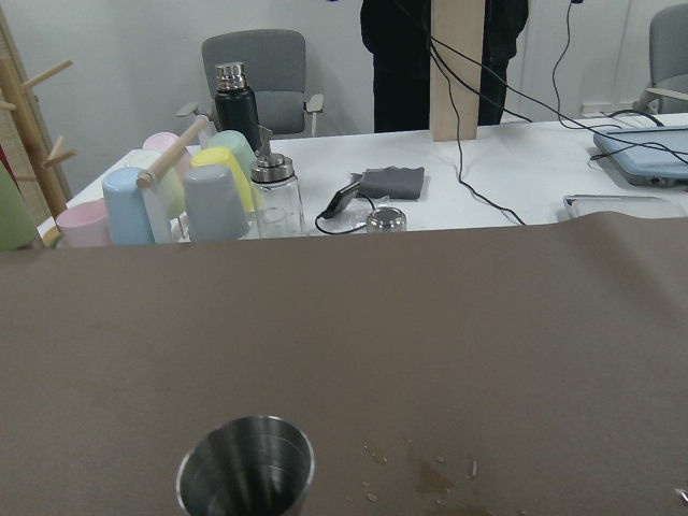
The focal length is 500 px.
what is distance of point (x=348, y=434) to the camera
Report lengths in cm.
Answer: 32.3 cm
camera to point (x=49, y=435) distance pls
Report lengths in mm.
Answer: 342 mm
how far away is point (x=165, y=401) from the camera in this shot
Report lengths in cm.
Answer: 36.0 cm
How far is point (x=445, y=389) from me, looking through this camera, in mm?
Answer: 350 mm
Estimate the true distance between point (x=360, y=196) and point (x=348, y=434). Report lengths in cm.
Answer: 58.9 cm
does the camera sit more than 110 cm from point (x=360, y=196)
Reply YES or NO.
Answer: NO
